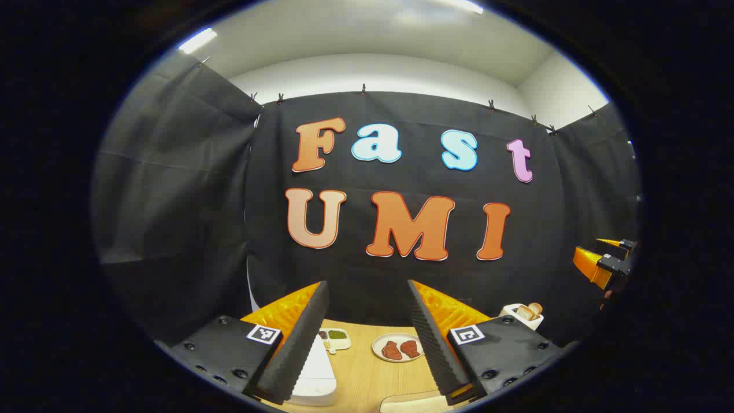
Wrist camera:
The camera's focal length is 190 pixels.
- For the log: distance between the point at (499, 280) and the point at (499, 246) in millimeters? Use a full sentence.
- The point at (499, 280) and the point at (499, 246) are 176 millimeters apart.
- how far apart the point at (377, 297) and the point at (330, 272)
[millimeters] Use a full sentence.
- Going straight from the point at (377, 297) to the point at (330, 272) covers 252 millimeters.
- Which one is deeper in the image, the point at (499, 280) or the point at (402, 324)? Use a full sentence.
- For the point at (402, 324) versus the point at (499, 280), the deeper object is the point at (402, 324).
- Check: the point at (310, 78) nearer than 2000 millimeters to camera? Write 1 for yes and 0 for no.
- 1
- Give an estimate of the distance between the point at (400, 299) and the point at (310, 78). [millimeters] Use a full sentence.
- From the point at (400, 299) to the point at (310, 78) it is 1639 millimeters.
